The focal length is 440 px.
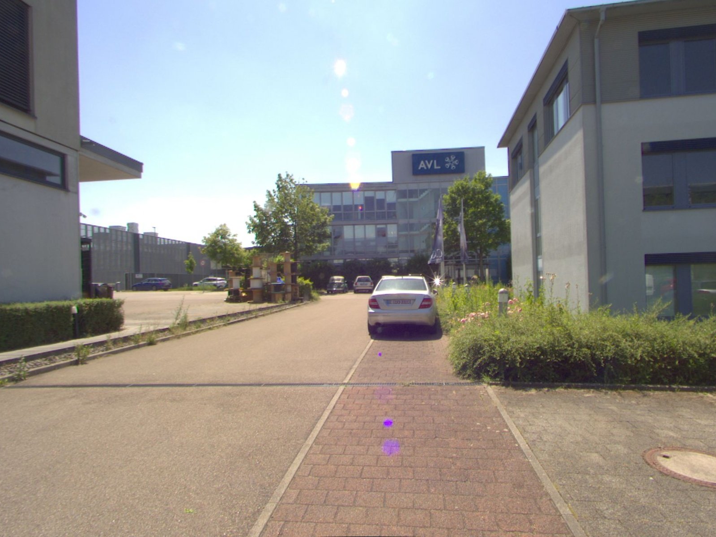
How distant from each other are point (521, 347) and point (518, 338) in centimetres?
21

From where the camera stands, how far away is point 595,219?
1310 cm

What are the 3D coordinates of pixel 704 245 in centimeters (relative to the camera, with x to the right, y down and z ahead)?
(1006, -66, 1258)

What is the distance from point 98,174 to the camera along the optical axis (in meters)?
14.8

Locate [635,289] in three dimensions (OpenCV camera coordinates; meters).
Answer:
(8.22, 0.60, 12.85)

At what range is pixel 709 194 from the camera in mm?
12875

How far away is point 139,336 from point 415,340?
643cm

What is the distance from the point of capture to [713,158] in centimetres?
1285

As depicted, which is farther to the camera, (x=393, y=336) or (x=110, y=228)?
(x=110, y=228)

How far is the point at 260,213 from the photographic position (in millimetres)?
37360

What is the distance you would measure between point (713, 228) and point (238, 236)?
42319mm

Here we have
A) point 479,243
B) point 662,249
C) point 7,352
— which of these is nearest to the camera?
point 7,352

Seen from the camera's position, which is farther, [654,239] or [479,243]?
[479,243]

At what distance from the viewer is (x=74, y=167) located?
39.8ft

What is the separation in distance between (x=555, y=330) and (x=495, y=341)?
84cm

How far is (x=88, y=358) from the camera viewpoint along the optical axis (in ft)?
28.1

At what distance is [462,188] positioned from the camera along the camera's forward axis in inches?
1545

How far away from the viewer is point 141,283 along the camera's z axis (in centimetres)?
5035

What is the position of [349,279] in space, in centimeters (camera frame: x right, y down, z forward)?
(-81, 112, 4479)

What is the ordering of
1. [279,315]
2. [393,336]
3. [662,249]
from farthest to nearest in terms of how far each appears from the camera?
[279,315]
[662,249]
[393,336]

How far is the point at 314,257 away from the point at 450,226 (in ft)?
52.5

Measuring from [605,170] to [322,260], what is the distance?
37027 mm

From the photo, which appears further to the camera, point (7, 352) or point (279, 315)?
point (279, 315)
